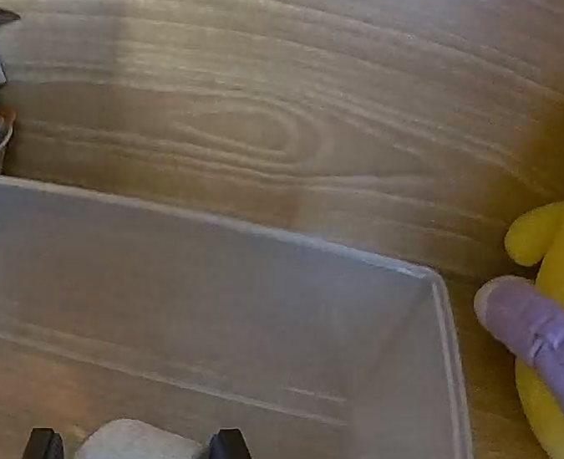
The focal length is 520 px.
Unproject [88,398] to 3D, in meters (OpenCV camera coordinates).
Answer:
(-0.075, 0.066, 0.184)

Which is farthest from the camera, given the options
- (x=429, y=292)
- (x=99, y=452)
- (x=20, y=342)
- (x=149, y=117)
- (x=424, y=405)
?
(x=149, y=117)

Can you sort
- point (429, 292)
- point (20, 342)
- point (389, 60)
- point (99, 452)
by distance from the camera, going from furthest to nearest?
point (389, 60)
point (20, 342)
point (429, 292)
point (99, 452)

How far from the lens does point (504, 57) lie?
0.242 metres

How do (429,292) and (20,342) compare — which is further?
(20,342)

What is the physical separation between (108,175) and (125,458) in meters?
0.220

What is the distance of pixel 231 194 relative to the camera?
0.296 meters

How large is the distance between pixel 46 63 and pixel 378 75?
17.7cm

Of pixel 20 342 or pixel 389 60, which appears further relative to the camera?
pixel 389 60

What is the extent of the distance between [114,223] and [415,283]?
0.107 metres

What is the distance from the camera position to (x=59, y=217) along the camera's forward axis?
0.173 meters

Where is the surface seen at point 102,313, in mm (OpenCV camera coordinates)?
(-71, 33, 195)

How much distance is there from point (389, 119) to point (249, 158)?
0.080 meters

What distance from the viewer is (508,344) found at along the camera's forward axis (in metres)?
0.197

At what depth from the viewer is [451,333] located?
0.154m

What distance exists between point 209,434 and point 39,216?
0.344 feet

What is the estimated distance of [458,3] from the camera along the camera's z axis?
0.230 m

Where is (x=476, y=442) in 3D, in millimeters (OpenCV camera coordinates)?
(96, 91, 213)

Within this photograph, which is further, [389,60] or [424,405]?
[389,60]

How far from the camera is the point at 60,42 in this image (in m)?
0.250

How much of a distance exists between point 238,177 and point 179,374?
126mm

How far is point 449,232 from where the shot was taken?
0.299 meters

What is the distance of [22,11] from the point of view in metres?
0.240
